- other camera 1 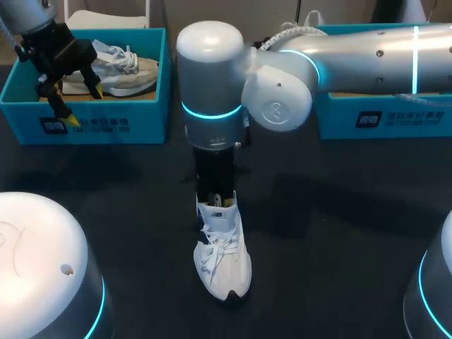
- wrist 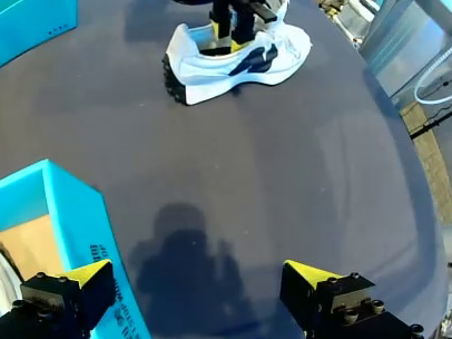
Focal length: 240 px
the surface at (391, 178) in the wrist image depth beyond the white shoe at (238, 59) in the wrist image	0.079m.
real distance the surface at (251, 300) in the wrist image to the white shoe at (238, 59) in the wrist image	0.336m.
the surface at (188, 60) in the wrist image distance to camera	0.286m.
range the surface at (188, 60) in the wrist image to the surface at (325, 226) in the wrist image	0.312m.
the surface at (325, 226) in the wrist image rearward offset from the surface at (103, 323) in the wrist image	0.187m.
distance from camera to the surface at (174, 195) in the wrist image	0.315m.
